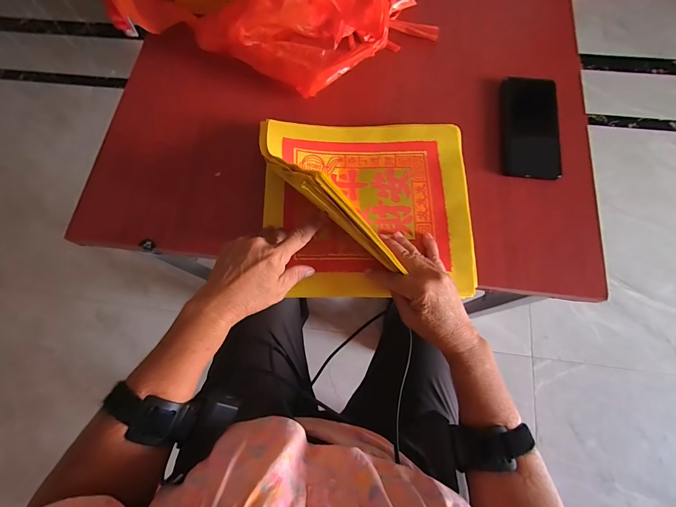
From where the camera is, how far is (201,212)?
1.407 ft

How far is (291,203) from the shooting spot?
42.4cm

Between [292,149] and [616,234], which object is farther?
[616,234]

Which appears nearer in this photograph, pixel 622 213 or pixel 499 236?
pixel 499 236

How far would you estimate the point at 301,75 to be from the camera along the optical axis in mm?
454

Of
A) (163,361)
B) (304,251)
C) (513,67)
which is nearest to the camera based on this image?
(163,361)

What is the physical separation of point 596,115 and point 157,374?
4.808 ft

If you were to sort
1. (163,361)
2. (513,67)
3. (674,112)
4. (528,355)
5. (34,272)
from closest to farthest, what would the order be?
(163,361)
(513,67)
(528,355)
(34,272)
(674,112)

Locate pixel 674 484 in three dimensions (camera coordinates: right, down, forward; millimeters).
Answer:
(819, 563, 773)

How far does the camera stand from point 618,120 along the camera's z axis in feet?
3.585

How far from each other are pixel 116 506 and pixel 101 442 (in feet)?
0.164

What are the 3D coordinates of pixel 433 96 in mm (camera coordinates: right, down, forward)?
(145, -236, 478)

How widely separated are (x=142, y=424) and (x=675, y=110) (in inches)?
66.59

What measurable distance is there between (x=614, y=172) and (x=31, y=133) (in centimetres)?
200.6

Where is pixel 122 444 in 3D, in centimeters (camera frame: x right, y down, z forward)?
(-17.7, 15.7, 26.2)

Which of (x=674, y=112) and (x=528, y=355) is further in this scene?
(x=674, y=112)

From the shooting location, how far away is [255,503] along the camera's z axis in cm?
21.4

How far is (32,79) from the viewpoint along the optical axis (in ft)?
3.915

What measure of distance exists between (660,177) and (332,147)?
1.238 metres

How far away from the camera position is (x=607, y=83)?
1.135m

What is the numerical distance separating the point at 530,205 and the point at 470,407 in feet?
0.887

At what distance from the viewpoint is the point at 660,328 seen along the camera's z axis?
2.950 ft

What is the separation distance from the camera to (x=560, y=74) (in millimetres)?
471
